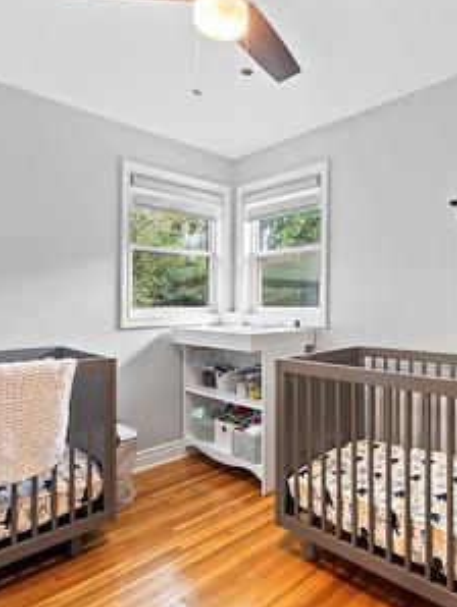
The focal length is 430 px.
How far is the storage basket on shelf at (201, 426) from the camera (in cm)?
303.7
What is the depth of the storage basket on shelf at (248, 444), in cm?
266.3
